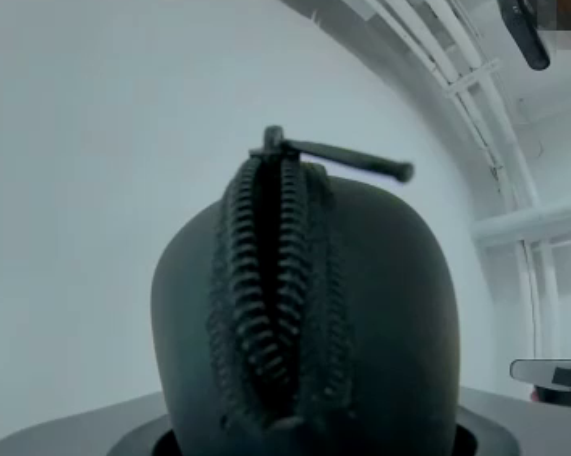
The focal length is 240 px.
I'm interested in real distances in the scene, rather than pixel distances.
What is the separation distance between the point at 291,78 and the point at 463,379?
1.681 m

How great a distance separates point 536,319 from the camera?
3.789 feet

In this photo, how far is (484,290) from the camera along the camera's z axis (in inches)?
57.17

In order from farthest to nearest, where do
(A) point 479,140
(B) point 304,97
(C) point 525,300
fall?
(A) point 479,140, (C) point 525,300, (B) point 304,97

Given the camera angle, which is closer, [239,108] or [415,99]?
[239,108]

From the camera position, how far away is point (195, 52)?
0.641 meters

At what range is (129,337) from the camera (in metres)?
0.370

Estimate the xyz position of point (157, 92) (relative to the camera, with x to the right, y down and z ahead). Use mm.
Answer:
(-315, -334, 541)

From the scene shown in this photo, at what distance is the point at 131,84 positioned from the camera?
510 mm

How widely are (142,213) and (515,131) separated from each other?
2.823 metres

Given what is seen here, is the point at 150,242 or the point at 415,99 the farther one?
the point at 415,99

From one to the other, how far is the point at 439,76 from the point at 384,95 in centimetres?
43.7

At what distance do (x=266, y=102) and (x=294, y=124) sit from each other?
0.110 m

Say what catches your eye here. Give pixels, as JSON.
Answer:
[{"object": "zipper", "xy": [276, 300]}, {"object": "black glasses case", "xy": [352, 347]}]

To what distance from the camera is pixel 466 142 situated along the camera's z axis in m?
1.976

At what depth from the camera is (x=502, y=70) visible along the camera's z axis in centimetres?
149.1

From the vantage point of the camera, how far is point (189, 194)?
0.517 m

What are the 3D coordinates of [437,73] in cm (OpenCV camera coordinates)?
(91.5, -100.7, 124.5)
